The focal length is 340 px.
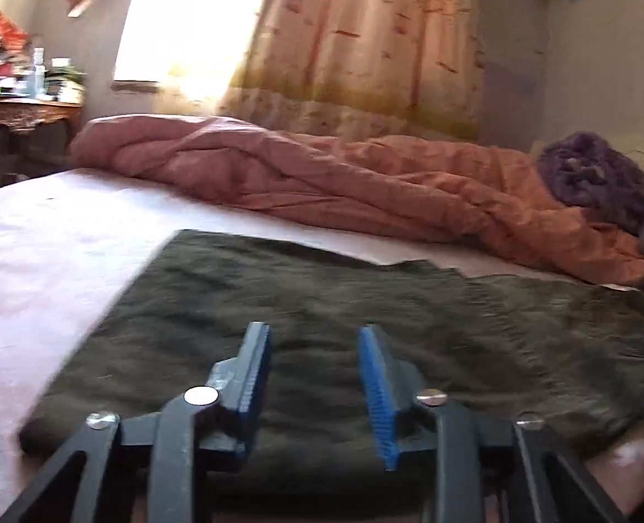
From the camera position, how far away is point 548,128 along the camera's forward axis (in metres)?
1.55

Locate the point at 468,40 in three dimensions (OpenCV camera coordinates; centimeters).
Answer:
(74.7, -109.0, 132.6)

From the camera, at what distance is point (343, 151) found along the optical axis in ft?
2.69

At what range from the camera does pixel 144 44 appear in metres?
1.15

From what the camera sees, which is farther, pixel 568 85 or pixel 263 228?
pixel 568 85

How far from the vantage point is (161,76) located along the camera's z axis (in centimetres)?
121.4

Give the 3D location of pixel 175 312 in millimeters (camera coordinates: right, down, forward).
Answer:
(-93, 34, 201)

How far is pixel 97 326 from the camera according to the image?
171 millimetres

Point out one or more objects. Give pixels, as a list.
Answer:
- bed (9,252)

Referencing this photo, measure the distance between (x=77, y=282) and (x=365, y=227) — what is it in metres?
0.51

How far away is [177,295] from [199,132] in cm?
55.3

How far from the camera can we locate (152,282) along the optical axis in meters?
0.23

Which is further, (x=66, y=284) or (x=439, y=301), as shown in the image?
(x=439, y=301)

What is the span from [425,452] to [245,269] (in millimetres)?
224

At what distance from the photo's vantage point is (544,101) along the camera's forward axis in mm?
1546

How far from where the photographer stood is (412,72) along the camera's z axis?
4.469ft

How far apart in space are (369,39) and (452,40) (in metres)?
0.46
